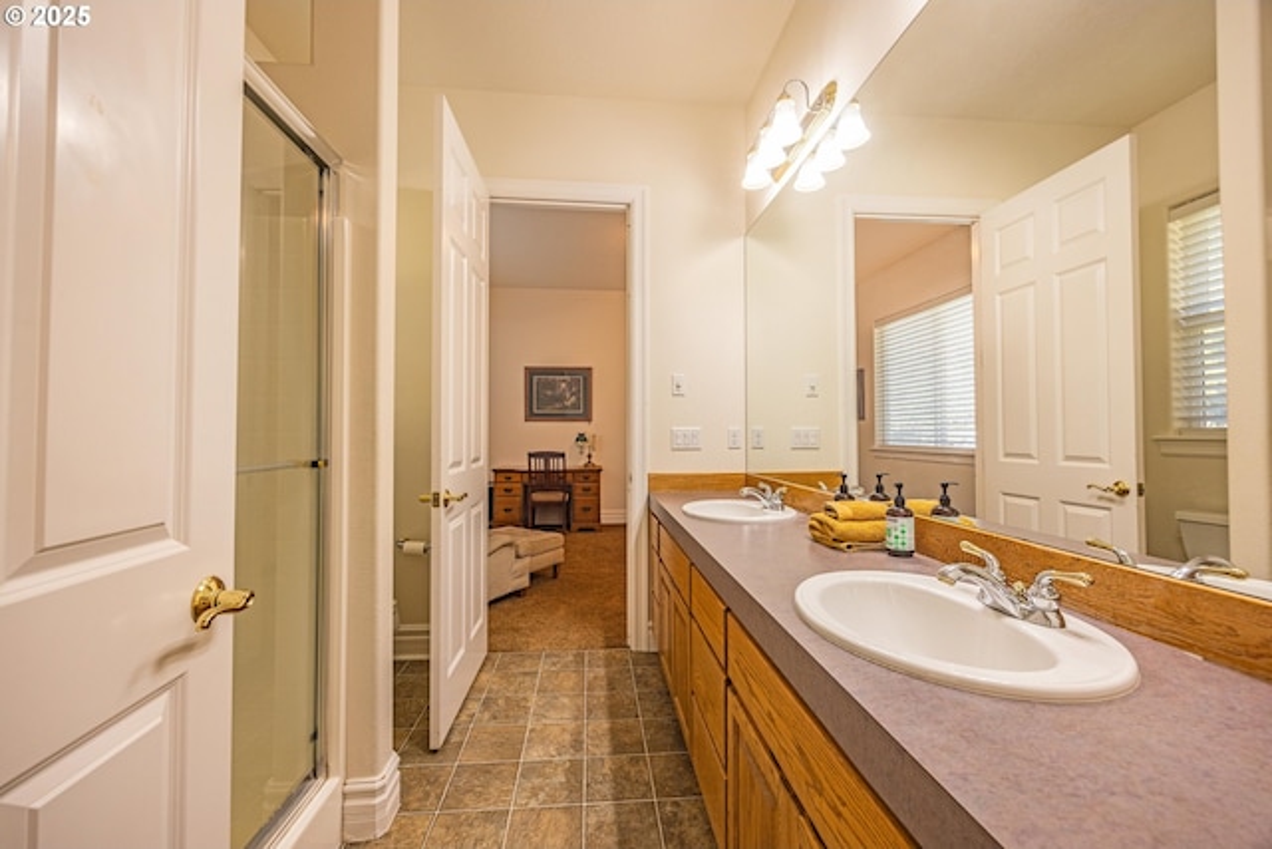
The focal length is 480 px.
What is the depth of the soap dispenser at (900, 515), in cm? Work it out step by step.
Opposite edges: (900, 482), (900, 557)
True span ≈ 18.7 cm
Span in pixels = 557 − 482 = 75 px
Distance = focal length × true span ÷ span in pixels = 480 × 18.7 ÷ 75 = 119.7 cm
